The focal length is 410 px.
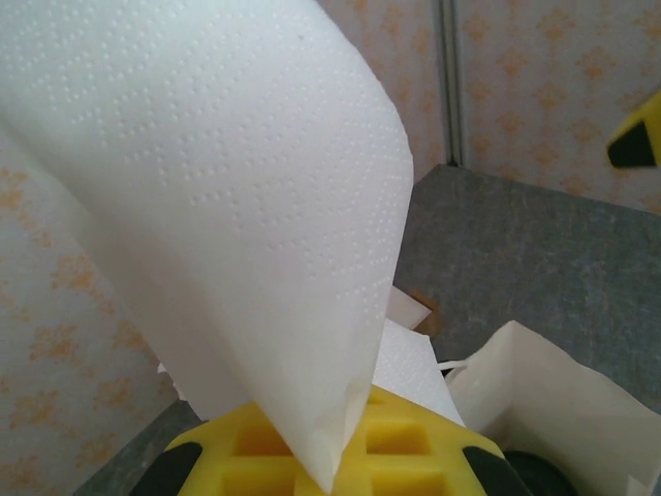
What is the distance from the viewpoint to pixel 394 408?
75 mm

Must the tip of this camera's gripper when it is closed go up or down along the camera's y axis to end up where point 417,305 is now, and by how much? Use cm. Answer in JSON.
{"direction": "down", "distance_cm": 4.9}

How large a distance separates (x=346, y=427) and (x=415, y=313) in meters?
0.548

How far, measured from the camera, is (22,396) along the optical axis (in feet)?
1.644

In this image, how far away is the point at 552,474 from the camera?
0.351 meters

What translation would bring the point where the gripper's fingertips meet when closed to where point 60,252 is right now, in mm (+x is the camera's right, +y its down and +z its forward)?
(-316, -30, 385)

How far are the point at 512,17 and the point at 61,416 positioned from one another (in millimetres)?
953

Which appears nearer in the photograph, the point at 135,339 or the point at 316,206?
the point at 316,206

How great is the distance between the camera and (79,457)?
0.580m

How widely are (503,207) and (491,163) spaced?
18.9 cm

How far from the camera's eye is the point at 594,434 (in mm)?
286

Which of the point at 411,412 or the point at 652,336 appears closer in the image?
the point at 411,412

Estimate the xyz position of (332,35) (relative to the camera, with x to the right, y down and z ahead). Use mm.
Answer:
(1, -31, 60)

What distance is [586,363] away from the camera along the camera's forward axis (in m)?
0.534

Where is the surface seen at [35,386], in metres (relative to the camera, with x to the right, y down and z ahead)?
(-0.366, 0.174, 0.508)

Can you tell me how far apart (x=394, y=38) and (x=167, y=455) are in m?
0.802

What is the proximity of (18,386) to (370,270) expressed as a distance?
1.976ft

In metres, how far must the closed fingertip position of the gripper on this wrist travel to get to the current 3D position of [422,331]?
0.527

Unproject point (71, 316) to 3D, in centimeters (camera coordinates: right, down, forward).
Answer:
(-32.2, 8.6, 51.1)

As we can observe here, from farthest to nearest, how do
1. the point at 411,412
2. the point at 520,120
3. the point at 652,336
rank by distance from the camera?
the point at 520,120 > the point at 652,336 > the point at 411,412

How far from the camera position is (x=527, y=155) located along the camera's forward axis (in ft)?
2.835

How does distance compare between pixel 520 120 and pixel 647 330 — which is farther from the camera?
pixel 520 120

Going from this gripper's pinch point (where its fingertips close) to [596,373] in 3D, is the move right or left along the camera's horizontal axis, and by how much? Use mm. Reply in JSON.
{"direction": "right", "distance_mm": 178}

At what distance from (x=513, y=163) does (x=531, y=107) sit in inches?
5.48

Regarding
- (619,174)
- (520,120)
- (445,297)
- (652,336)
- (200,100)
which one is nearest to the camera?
(200,100)

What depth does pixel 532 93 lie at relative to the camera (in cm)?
77.3

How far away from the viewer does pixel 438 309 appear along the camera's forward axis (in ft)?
1.969
